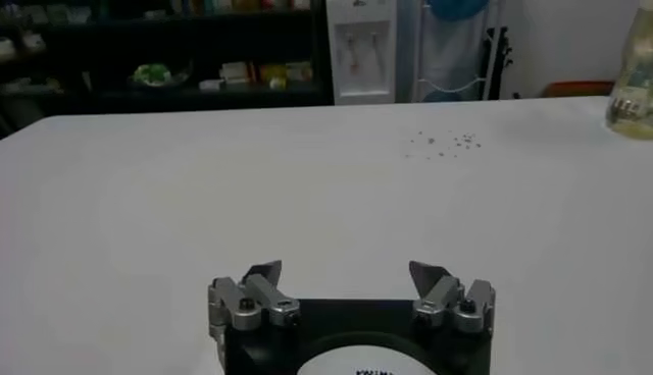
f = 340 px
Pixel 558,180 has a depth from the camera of 42 cm.
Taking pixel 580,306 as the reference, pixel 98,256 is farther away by 10 cm.
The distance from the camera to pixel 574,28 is 166 cm.
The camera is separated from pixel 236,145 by 58 cm.
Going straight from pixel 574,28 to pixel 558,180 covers 175 cm.
